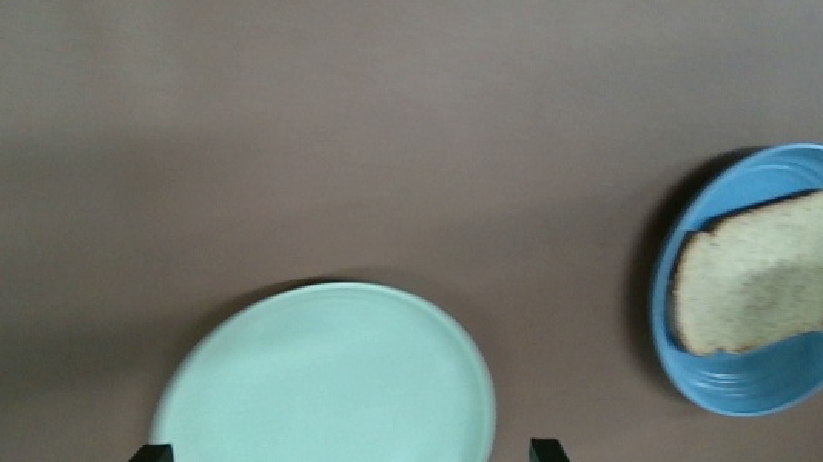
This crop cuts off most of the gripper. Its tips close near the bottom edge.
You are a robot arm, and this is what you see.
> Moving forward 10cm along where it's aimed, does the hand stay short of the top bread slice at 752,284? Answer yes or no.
yes
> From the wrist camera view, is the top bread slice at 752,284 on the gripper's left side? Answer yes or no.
no
